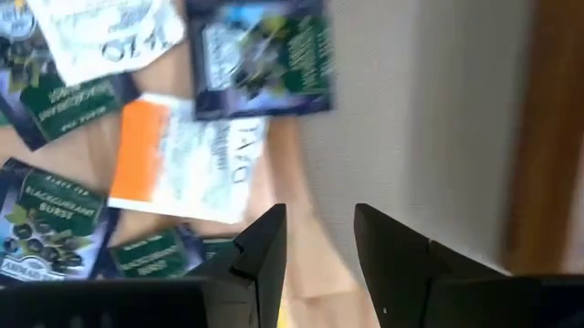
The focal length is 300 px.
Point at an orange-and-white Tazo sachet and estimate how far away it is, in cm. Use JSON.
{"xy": [187, 159], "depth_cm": 16.9}
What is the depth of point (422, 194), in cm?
18.8
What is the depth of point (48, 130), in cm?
15.4
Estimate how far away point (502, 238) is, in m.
0.194
